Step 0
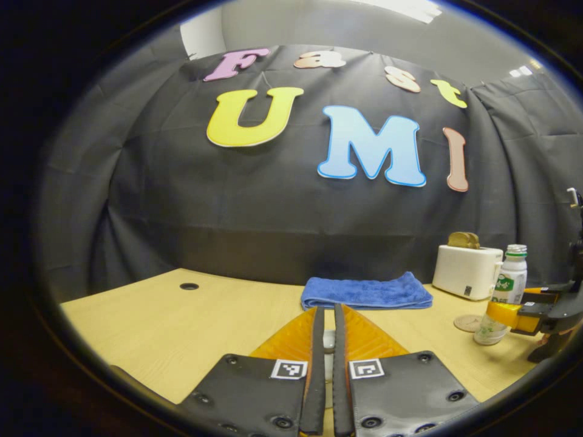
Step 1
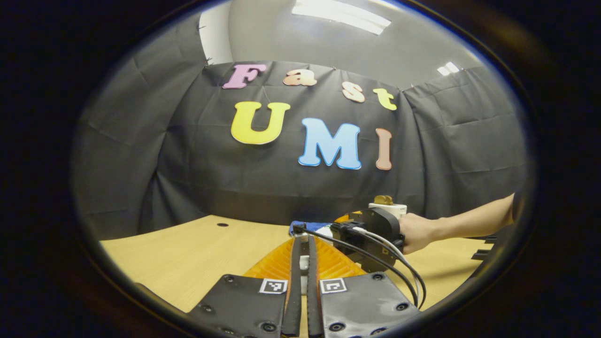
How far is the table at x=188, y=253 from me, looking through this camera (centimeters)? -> 28.4 cm
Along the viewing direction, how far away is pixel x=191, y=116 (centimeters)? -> 77.1 cm
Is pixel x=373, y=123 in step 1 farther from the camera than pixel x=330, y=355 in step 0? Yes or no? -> yes
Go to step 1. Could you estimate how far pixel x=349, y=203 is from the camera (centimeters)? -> 83.7 cm
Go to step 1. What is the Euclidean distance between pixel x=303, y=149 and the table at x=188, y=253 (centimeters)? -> 78.7 cm
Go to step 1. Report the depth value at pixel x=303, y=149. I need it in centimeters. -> 84.7 cm
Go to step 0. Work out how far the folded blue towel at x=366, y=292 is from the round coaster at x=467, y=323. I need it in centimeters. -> 28.7 cm
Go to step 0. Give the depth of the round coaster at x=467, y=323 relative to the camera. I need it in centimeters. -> 22.0 cm
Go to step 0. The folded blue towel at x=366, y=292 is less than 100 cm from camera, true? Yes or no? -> yes
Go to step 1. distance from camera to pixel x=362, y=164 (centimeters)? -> 87.0 cm
